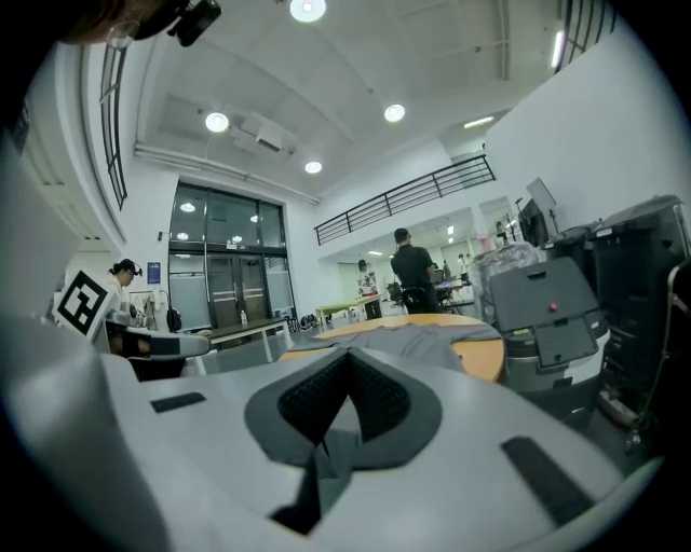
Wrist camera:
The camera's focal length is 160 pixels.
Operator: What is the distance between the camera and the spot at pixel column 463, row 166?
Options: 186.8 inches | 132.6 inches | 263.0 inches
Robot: 132.6 inches
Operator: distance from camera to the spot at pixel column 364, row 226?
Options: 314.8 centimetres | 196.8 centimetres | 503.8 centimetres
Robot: 503.8 centimetres
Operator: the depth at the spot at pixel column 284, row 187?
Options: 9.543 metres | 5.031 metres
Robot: 5.031 metres
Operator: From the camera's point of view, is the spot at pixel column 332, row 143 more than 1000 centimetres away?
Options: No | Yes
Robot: No
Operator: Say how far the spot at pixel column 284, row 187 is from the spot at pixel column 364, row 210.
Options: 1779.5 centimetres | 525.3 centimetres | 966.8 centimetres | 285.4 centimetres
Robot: 285.4 centimetres
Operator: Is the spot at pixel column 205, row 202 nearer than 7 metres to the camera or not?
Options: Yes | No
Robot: Yes
